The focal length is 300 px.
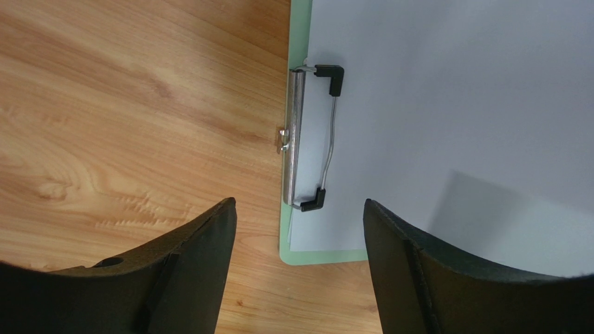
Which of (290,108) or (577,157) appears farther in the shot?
(577,157)

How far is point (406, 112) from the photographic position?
18.5 cm

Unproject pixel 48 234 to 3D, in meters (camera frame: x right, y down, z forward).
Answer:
(-0.174, 0.044, 0.205)

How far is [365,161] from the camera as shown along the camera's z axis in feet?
0.662

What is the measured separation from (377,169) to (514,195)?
0.122 metres

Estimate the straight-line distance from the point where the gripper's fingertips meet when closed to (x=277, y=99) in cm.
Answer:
6.4

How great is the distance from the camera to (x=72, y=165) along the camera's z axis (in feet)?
0.585

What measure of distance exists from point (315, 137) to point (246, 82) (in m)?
0.053

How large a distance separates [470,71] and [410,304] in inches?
5.82

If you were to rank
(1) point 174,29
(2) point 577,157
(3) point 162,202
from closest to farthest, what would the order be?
(1) point 174,29 → (3) point 162,202 → (2) point 577,157

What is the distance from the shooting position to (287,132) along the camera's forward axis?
0.601 ft

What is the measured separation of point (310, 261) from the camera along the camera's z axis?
25.0 cm

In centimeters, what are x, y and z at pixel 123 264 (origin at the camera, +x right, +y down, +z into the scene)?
(-4.2, 2.2, 7.0)

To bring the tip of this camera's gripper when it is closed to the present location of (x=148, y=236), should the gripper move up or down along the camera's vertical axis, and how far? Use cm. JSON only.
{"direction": "down", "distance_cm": 2.9}

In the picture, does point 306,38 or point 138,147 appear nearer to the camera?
point 306,38

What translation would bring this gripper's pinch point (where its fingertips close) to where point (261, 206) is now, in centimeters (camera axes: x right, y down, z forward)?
(-2.8, 0.7, 6.3)

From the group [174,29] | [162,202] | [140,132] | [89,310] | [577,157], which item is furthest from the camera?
[577,157]

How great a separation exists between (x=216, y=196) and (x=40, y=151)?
0.336ft

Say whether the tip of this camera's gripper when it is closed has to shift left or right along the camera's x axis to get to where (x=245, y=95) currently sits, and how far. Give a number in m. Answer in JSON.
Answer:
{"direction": "left", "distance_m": 0.030}

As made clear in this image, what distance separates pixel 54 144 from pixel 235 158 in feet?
0.333

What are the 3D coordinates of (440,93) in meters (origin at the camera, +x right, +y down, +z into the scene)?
(0.084, -0.046, 0.180)

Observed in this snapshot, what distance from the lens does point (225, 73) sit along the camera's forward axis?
0.526 feet

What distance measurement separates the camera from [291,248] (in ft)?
0.783

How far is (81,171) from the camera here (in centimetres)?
18.1

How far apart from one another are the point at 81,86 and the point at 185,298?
0.134 metres

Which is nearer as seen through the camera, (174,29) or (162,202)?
(174,29)

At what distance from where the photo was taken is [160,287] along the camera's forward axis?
69 millimetres
